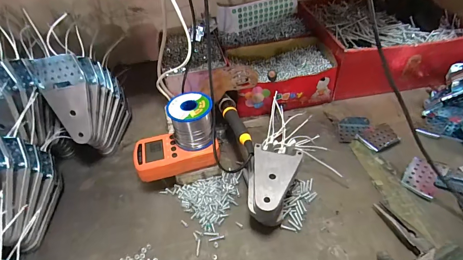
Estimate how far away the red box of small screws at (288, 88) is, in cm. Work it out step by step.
Endpoints: (239, 91), (337, 72)
Real size ≈ 21.5 cm
Size in pixels = √((337 - 239)² + (91 - 72)²) = 100 px
Focal length ≈ 290 px
Distance from the camera = focal length · real size / size in pixels = 290 · 21.5 / 100 = 62.4 cm
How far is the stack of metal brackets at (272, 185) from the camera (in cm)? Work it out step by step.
Endpoints: (281, 153), (258, 222)
Real size ≈ 10.4 cm
Size in pixels = √((281 - 258)² + (222 - 153)²) = 73 px
Distance from the camera = focal length · real size / size in pixels = 290 · 10.4 / 73 = 41.3 cm
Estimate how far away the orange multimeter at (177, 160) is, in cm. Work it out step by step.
Endpoints: (133, 163), (212, 144)
Real size ≈ 12.8 cm
Size in pixels = √((212 - 133)² + (163 - 144)²) = 81 px
Distance from the camera = focal length · real size / size in pixels = 290 · 12.8 / 81 = 45.8 cm
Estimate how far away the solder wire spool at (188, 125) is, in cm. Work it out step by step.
Endpoints: (188, 92), (188, 150)
Real size ≈ 9.0 cm
Size in pixels = 150 - 92 = 58 px
Distance from the camera = focal length · real size / size in pixels = 290 · 9.0 / 58 = 45.0 cm
